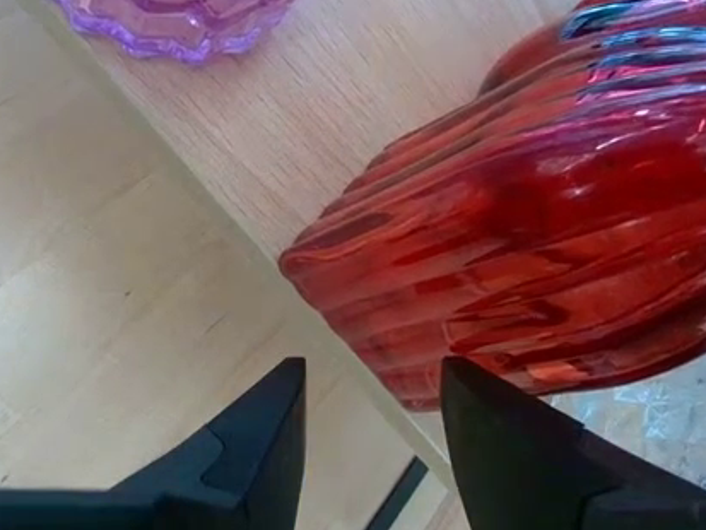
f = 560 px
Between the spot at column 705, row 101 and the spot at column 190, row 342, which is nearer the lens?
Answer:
spot at column 705, row 101
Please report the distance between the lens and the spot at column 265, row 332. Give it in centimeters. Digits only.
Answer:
27.3
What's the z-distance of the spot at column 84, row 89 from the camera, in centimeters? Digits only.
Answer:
25.2
